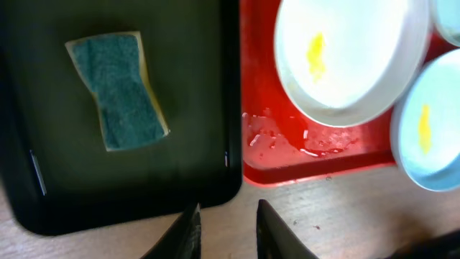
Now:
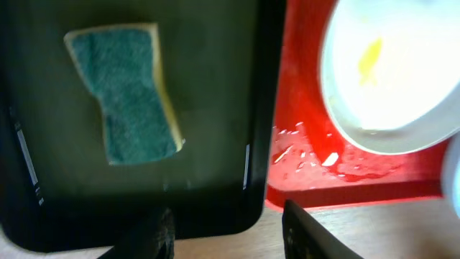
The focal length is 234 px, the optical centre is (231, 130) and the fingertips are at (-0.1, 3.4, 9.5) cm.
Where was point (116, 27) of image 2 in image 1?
[108, 34]
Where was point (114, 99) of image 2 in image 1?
[109, 92]
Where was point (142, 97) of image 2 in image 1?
[132, 90]
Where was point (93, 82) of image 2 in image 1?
[91, 79]
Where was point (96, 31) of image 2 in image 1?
[92, 38]
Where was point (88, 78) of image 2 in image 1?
[86, 77]
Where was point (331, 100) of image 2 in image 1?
[289, 85]
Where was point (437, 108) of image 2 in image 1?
[377, 83]
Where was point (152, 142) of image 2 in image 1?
[142, 128]
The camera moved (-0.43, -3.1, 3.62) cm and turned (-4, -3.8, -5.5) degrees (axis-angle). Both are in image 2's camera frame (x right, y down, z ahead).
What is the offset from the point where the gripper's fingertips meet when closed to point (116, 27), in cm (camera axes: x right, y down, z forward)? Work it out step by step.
In image 1: (108, 34)
Lens distortion: small
With the camera's turn undone = (108, 34) rotated by (4, 3.8, 5.5) degrees = (134, 7)
Shift in y = 7 − 27 = -20 px
Pixels from centre = 7 − 130 = -123 px
Depth = (focal length × move down − pixels from centre × move ahead) ÷ shift = (234 × (-3.1) − (-123) × 3.62) ÷ (-20) = (-725.4 − (-445.26)) ÷ (-20) = -280.14 ÷ (-20) = 14.0 cm
Right of the camera = (x − centre x) × depth ÷ focal length = (116 − 231) × 14.0 ÷ 234 = -6.9 cm
Down from the camera = (y − centre y) × depth ÷ focal length = (27 − 130) × 14.0 ÷ 234 = -6.2 cm
From the fingertips = (right, down, depth) − fingertips = (-6.9, -6.2, 14.0) − (-0.1, 3.4, 9.5) = (-6.8, -9.6, 4.5) cm
Between the fingers? no
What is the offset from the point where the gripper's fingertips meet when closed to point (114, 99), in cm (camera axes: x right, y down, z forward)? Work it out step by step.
In image 1: (109, 92)
Lens distortion: small
With the camera's turn undone = (109, 92) rotated by (4, 3.8, 5.5) degrees = (131, 66)
Shift in y = 66 − 99 = -33 px
Pixels from centre = 66 − 130 = -64 px
Depth = (focal length × move down − pixels from centre × move ahead) ÷ shift = (234 × (-3.1) − (-64) × 3.62) ÷ (-33) = (-725.4 − (-231.68)) ÷ (-33) = -493.72 ÷ (-33) = 15.0 cm
Right of the camera = (x − centre x) × depth ÷ focal length = (114 − 231) × 15.0 ÷ 234 = -7.5 cm
Down from the camera = (y − centre y) × depth ÷ focal length = (99 − 130) × 15.0 ÷ 234 = -2.0 cm
From the fingertips = (right, down, depth) − fingertips = (-7.5, -2.0, 15.0) − (-0.1, 3.4, 9.5) = (-7.4, -5.4, 5.5) cm
Between the fingers? no
